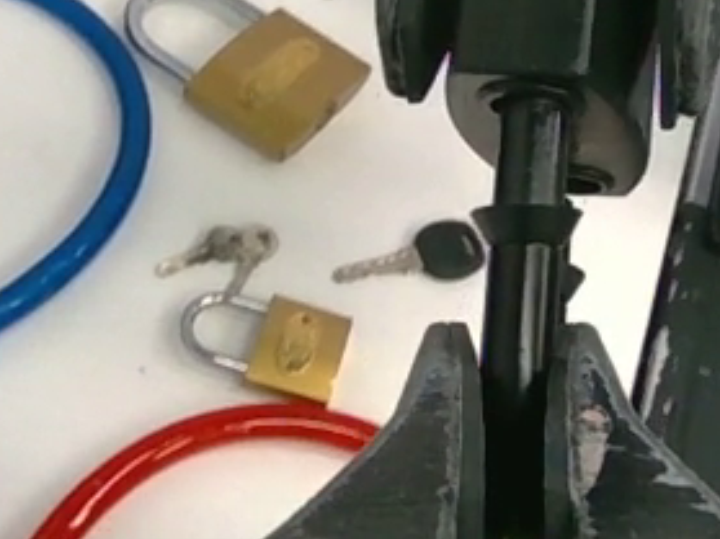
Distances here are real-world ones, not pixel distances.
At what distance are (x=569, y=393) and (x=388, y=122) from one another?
389 millimetres

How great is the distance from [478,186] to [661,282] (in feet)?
0.299

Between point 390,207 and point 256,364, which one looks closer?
point 256,364

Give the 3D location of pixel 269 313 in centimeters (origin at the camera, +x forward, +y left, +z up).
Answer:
(41.4, 3.1, -1.5)

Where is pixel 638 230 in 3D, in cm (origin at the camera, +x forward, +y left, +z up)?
(48.9, -12.5, 1.7)

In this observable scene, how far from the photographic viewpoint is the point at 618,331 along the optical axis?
0.455 m

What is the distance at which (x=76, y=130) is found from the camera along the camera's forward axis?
0.455 m

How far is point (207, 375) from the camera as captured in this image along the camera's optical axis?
16.00 inches

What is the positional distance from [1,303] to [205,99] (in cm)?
12.0

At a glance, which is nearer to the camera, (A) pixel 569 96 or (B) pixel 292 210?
(A) pixel 569 96

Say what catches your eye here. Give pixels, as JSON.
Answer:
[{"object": "black key", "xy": [452, 251]}]

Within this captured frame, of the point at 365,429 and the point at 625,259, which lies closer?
the point at 365,429

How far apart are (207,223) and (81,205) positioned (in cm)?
4.6

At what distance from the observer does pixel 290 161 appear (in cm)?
46.8

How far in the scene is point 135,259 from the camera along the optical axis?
427 millimetres

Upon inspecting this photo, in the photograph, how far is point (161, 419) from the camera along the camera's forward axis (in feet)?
1.294

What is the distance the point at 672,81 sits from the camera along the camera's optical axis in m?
0.124

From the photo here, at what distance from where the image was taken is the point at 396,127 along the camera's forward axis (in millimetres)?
490
